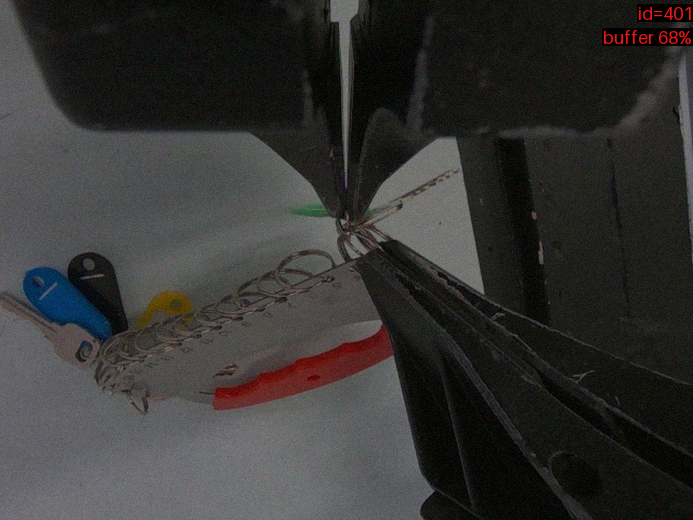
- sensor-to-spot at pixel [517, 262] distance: 27 centimetres
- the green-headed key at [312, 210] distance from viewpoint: 23 centimetres
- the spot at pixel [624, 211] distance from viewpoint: 28 centimetres
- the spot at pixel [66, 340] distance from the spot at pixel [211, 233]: 9 centimetres
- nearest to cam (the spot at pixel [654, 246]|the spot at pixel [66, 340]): The spot at pixel [66, 340]
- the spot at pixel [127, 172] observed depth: 21 centimetres
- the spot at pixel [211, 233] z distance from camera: 22 centimetres
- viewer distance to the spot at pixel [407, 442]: 26 centimetres
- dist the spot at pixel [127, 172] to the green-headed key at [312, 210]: 9 centimetres
